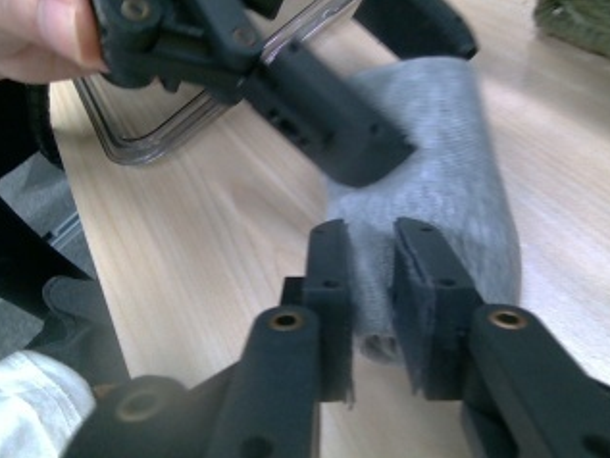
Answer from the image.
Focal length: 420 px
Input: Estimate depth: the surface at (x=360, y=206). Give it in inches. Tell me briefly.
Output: The camera depth at the surface at (x=360, y=206) is 3.7 inches.
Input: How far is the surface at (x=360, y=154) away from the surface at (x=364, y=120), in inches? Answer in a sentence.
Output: A straight line from the surface at (x=360, y=154) to the surface at (x=364, y=120) would be 0.3 inches long.
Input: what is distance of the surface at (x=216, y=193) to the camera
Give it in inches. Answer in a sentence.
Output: Looking through the camera, the surface at (x=216, y=193) is about 7.3 inches away.
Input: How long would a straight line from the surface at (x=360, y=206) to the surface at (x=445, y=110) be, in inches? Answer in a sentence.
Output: Going straight from the surface at (x=360, y=206) to the surface at (x=445, y=110) covers 1.1 inches.
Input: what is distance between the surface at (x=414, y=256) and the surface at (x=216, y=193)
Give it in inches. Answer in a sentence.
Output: Measured point to point, the surface at (x=414, y=256) and the surface at (x=216, y=193) are 4.9 inches apart.
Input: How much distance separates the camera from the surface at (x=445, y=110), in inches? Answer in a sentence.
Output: The z-distance from the camera to the surface at (x=445, y=110) is 3.6 inches.
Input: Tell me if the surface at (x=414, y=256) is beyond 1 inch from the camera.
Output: Yes
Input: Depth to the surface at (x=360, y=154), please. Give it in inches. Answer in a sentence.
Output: The z-distance from the camera to the surface at (x=360, y=154) is 3.5 inches.
